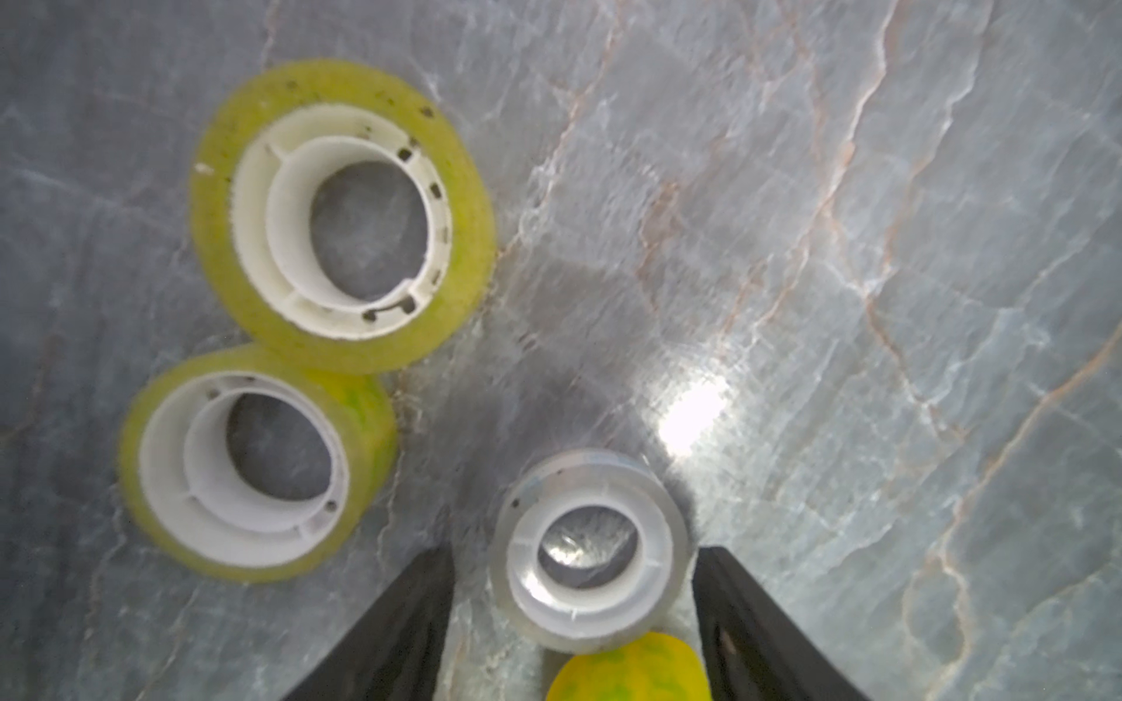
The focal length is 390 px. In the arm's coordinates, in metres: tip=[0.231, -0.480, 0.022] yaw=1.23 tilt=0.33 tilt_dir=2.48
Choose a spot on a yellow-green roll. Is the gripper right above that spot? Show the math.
Yellow-green roll: pixel (628, 667)
Where the gripper would land: (565, 556)
Offset right in the picture: about 0.014 m
Offset up in the picture: about -0.024 m
Picture right, in the arm's axes = (cos(yaw), sin(yaw)) = (cos(1.23), sin(1.23)) = (0.334, 0.942)
Picture up, in the arm's axes = (-sin(yaw), cos(yaw)) = (-0.942, 0.334)
Move = offset right * picture right + offset up * picture up = 0.014 * (0.334, 0.942) + (-0.024) * (-0.942, 0.334) = (0.027, 0.005) m
New position = tip + move = (0.231, -0.480) + (0.027, 0.005) = (0.258, -0.475) m
Distance to move = sqrt(0.027^2 + 0.005^2) = 0.027 m
Lined up (within 0.02 m)? 0.027 >= 0.02, so no
